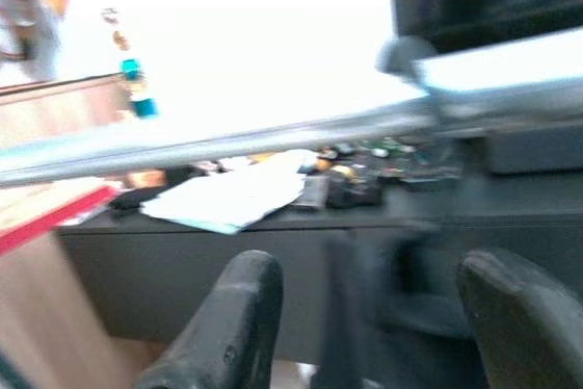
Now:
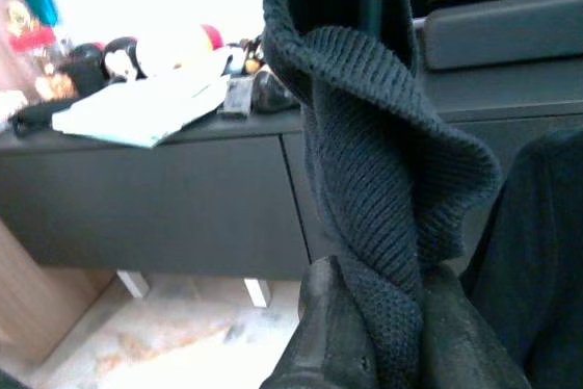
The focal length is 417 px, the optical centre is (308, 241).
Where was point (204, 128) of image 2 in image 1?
[281, 219]
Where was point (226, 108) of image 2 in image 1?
[301, 202]
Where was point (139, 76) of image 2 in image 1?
[220, 170]
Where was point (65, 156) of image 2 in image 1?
[152, 238]
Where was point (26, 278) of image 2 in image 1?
[95, 347]
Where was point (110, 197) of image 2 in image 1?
[186, 276]
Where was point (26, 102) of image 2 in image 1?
[123, 189]
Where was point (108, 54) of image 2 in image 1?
hidden
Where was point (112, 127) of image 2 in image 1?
[198, 215]
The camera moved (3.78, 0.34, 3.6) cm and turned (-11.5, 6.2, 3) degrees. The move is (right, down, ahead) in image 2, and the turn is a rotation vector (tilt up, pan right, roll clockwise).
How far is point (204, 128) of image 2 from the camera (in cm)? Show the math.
In image 1: (281, 219)
Lens distortion: small
With the camera's turn undone = (281, 219) rotated by (11.5, -6.2, -3) degrees = (230, 135)
Shift in x = 230 - 204 = 26 px
Pixels from centre = 230 - 308 = -78 px
Depth = (focal length * move right - pixels from centre * move ahead) / shift = (417 * 3.78 - (-78) * 3.6) / 26 = (1576.26 - (-280.8)) / 26 = 1857.06 / 26 = 71.4 cm
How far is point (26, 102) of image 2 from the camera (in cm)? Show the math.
In image 1: (123, 189)
Lens distortion: small
With the camera's turn undone = (123, 189) rotated by (11.5, -6.2, -3) degrees = (51, 107)
Shift in x = 51 - 26 = 25 px
Pixels from centre = 51 - 308 = -257 px
Depth = (focal length * move right - pixels from centre * move ahead) / shift = (417 * 3.78 - (-257) * 3.6) / 25 = (1576.26 - (-925.2)) / 25 = 2501.46 / 25 = 100.1 cm
